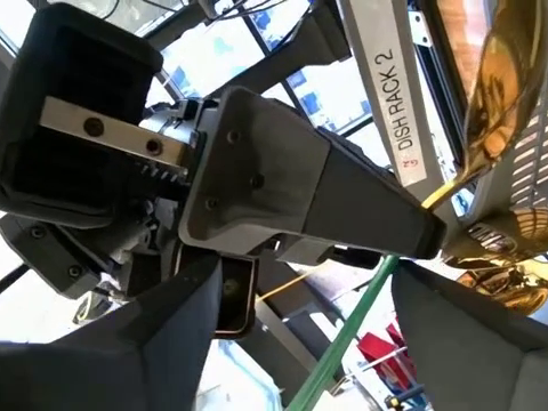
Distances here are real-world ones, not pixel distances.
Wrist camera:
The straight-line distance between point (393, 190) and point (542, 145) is 15.1 cm.
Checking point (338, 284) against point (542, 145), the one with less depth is point (542, 145).
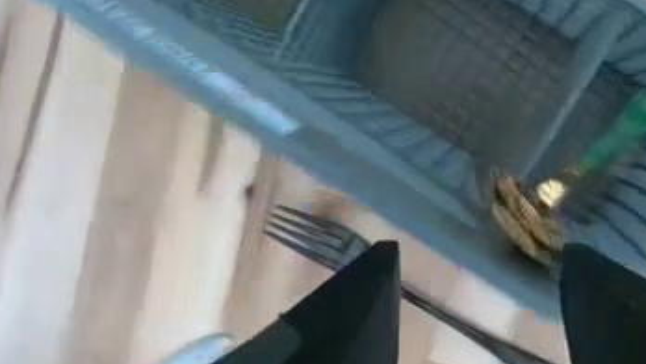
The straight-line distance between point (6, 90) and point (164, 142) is 10.7 cm.
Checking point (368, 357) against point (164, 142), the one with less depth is point (368, 357).
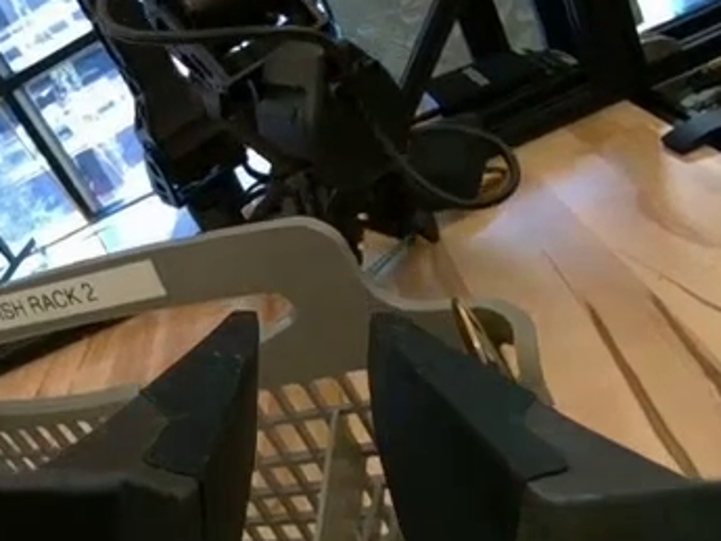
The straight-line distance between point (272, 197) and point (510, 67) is 30.6 cm.
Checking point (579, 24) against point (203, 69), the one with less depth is point (203, 69).
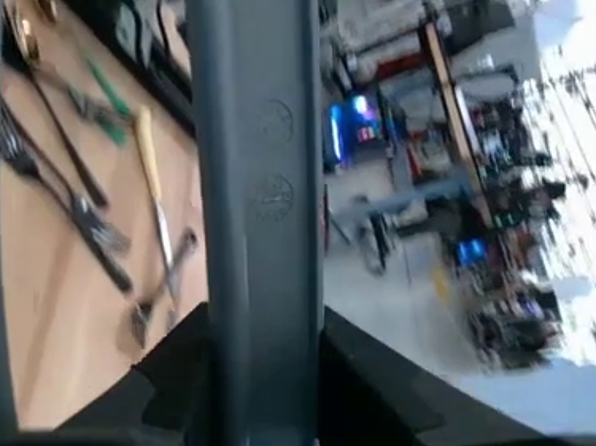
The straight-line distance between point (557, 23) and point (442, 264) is 209.8 cm.
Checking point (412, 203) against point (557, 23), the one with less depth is point (412, 203).
